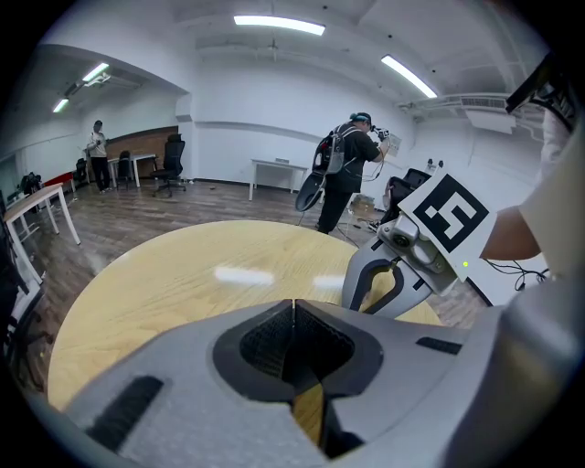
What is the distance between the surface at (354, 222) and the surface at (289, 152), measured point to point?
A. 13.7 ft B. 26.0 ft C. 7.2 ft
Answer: C.
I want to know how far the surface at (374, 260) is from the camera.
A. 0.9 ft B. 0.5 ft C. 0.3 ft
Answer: B.
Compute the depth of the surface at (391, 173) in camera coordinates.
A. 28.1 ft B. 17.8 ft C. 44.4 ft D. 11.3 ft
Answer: D.
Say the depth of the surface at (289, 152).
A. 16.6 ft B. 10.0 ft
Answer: B.
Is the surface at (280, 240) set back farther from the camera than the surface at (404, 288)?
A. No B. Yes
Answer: B.
